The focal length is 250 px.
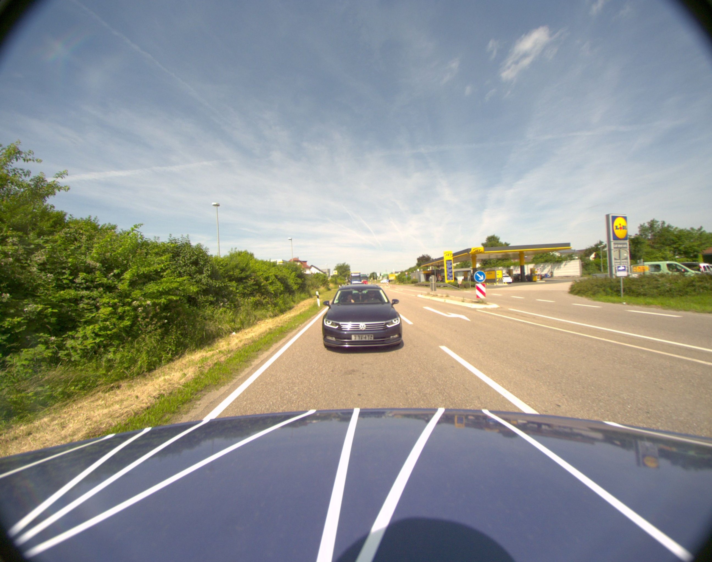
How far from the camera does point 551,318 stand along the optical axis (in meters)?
9.50

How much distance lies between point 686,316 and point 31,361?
1850cm

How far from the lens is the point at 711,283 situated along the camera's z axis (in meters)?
12.0

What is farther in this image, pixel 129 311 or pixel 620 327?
pixel 620 327

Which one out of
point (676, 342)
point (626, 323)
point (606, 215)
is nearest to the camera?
point (676, 342)

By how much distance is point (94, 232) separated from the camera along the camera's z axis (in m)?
7.79

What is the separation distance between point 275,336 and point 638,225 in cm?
8679

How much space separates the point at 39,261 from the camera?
563 cm

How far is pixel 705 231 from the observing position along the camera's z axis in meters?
63.0

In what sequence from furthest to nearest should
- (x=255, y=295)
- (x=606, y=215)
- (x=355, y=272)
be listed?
(x=355, y=272)
(x=606, y=215)
(x=255, y=295)

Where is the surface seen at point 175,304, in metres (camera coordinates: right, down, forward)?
(-5.07, 0.58, 6.95)

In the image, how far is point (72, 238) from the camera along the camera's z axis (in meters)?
6.75

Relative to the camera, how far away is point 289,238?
4000 centimetres

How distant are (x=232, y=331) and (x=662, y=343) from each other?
42.1 ft

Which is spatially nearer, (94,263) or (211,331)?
(94,263)

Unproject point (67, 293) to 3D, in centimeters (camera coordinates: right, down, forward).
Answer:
(-675, 22, 582)

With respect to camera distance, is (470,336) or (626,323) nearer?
(470,336)

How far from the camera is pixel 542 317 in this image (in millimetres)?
9810

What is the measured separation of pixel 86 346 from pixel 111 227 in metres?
5.05

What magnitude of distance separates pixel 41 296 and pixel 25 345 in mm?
1135

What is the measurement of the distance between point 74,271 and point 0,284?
1186 mm

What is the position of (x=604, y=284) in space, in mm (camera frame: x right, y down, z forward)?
(15973, 75, 16181)

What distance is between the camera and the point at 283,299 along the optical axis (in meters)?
16.6
